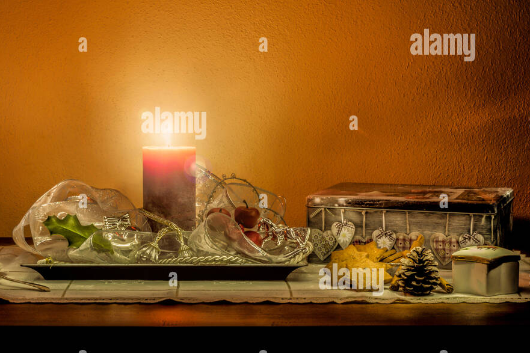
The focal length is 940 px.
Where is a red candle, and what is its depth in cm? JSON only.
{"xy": [171, 183], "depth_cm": 126.8}
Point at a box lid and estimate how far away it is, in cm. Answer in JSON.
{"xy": [411, 198], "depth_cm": 124.9}
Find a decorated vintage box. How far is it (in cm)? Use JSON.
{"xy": [413, 216], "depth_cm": 123.6}
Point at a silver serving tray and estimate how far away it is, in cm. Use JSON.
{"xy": [160, 273], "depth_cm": 118.0}
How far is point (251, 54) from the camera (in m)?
1.531
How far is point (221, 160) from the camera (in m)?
1.549
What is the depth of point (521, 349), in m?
0.994
